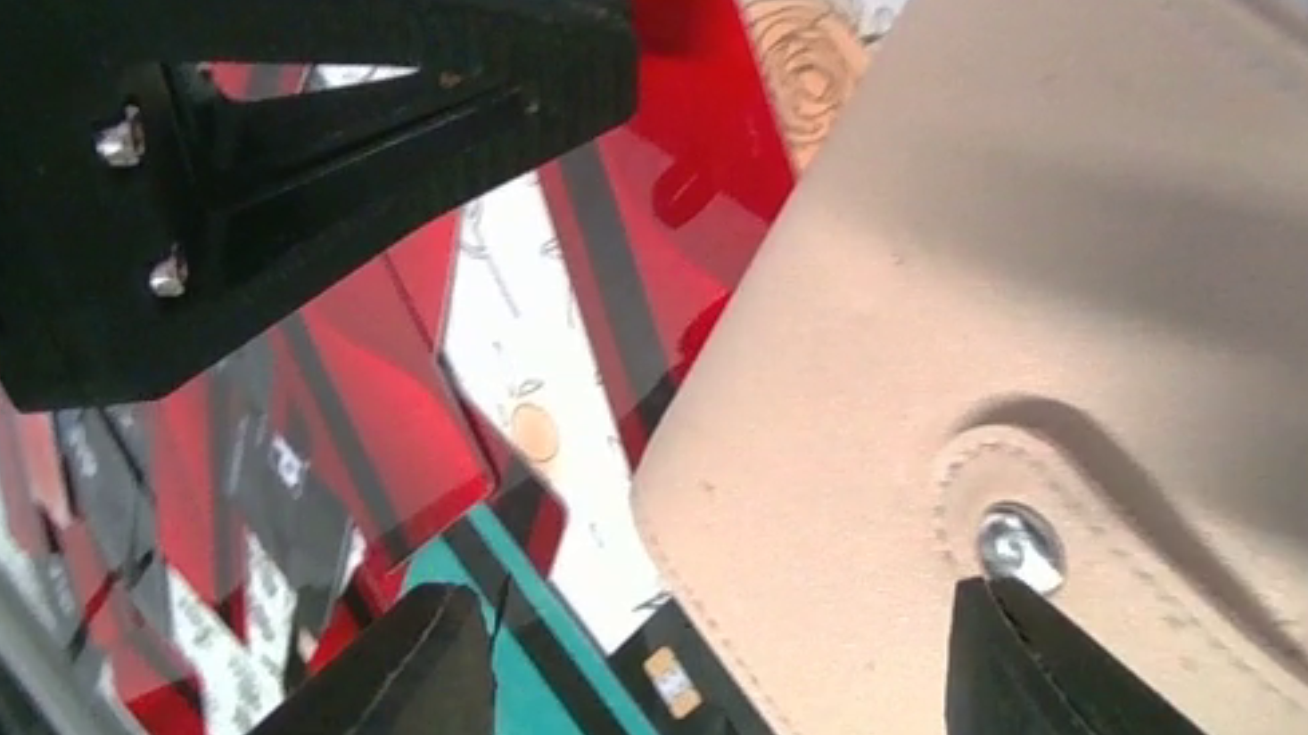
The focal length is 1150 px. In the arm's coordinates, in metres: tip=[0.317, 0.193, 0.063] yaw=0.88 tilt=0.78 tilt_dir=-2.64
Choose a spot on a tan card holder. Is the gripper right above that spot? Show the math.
Tan card holder: pixel (1167, 327)
Spot straight below the gripper: (960, 510)
Error right in the image: about 0.019 m
Error up in the image: about 0.022 m
Image right, in the arm's axes = (cos(yaw), sin(yaw)) = (cos(0.88), sin(0.88)) = (0.637, 0.771)
Image up, in the arm's axes = (-sin(yaw), cos(yaw)) = (-0.771, 0.637)
Move = error right * image right + error up * image up = 0.019 * (0.637, 0.771) + 0.022 * (-0.771, 0.637) = (-0.005, 0.029) m
Goal = tip + move = (0.317, 0.193) + (-0.005, 0.029) = (0.312, 0.222) m
Length of the move = sqrt((-0.005)^2 + 0.029^2) = 0.029 m
Lined up (within 0.02 m)? 0.029 >= 0.02, so no
